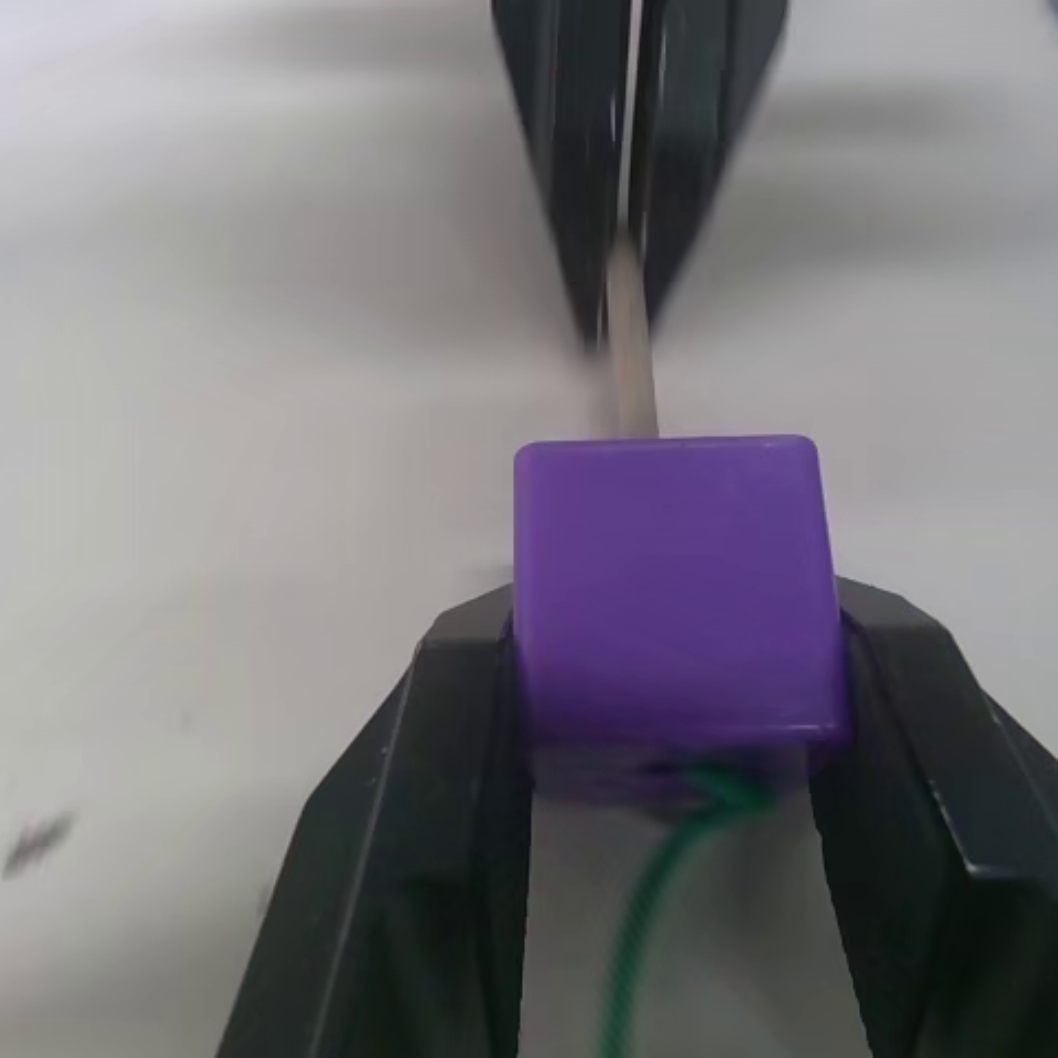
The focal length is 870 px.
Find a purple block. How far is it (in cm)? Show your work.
Pixel: (675, 587)
Endpoints: (513, 602), (837, 590)
Span in pixels = √((837 - 513)² + (602 - 590)²) = 324 px
Real span ≈ 2.8 cm
Depth = focal length · real span / span in pixels = 870 · 2.8 / 324 = 7.5 cm
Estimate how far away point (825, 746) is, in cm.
7.1
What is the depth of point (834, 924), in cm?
8.3
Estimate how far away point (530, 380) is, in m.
0.115
